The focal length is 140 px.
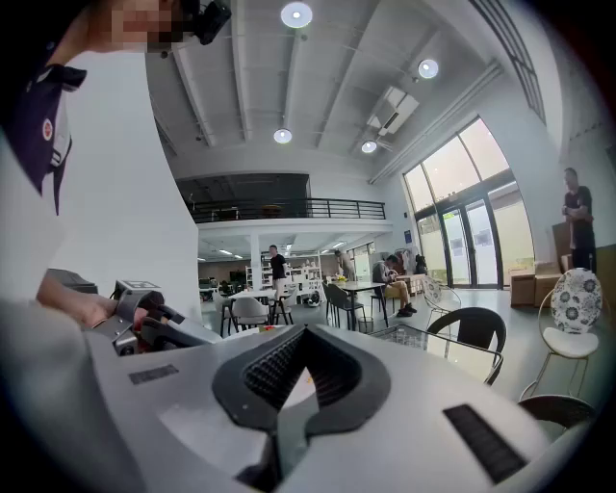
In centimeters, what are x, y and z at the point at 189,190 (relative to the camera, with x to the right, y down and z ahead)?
(-566.5, -291.8, 547.8)

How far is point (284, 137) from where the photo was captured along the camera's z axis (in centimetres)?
333.5

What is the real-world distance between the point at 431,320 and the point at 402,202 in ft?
13.602

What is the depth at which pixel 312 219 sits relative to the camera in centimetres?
430.5

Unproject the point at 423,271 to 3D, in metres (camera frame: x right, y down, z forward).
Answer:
(3.329, 0.566, 3.514)

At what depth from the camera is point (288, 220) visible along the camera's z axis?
4.149 meters

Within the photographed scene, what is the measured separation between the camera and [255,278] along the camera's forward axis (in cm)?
396.3

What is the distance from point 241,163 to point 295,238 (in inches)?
133.78

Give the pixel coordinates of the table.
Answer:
(434, 344)

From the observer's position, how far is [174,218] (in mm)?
1535

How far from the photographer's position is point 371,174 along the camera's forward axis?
5370 mm

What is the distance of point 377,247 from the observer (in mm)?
5865

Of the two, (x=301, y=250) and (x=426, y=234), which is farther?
(x=301, y=250)

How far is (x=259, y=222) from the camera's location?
3.974 meters

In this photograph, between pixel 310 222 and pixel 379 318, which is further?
pixel 310 222

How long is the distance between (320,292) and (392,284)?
8.165ft

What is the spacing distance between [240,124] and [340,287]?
5.645 meters

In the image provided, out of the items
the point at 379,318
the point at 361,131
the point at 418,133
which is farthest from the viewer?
the point at 361,131
